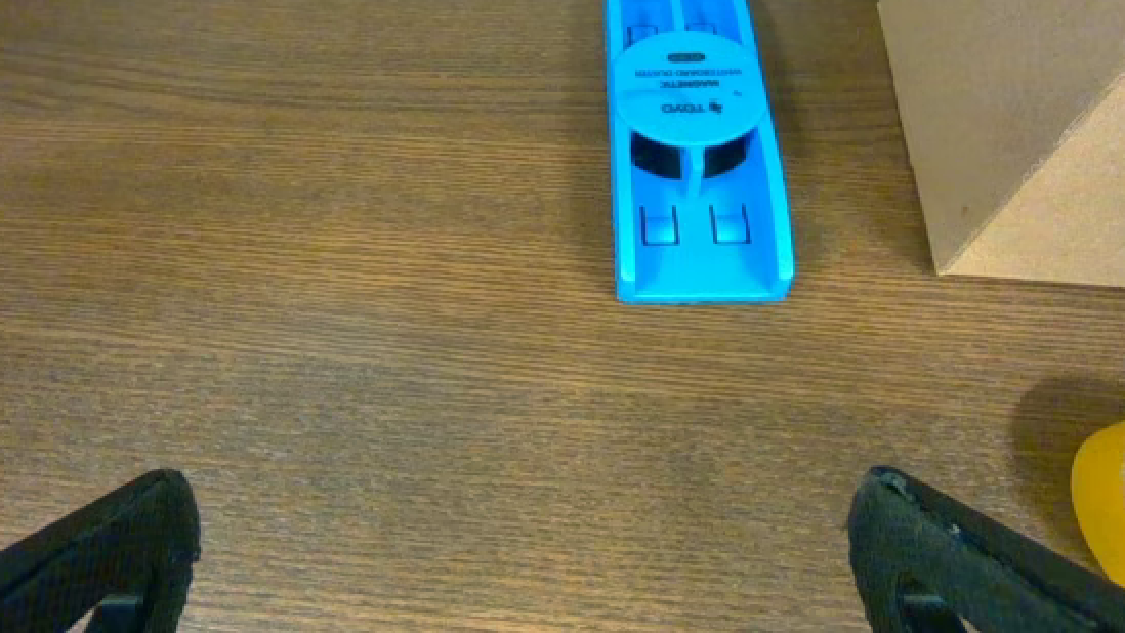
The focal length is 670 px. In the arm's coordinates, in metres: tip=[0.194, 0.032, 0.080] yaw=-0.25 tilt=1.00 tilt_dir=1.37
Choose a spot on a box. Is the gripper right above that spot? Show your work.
Box: at (1031, 1)
Where the gripper would land: (551, 577)
Gap right in the picture: about 0.130 m
Gap up in the picture: about 0.129 m
Picture right, in the arm's axes = (cos(yaw), sin(yaw)) = (cos(-0.25), sin(-0.25)) = (0.969, -0.247)
Picture up, in the arm's axes = (-sin(yaw), cos(yaw)) = (0.247, 0.969)
Move = gap right * picture right + gap up * picture up = 0.130 * (0.969, -0.247) + 0.129 * (0.247, 0.969) = (0.158, 0.093) m
New position = tip + move = (0.194, 0.032) + (0.158, 0.093) = (0.352, 0.125) m
Distance to move = sqrt(0.158^2 + 0.093^2) = 0.183 m
Lined up (within 0.02 m)? 0.183 >= 0.02, so no
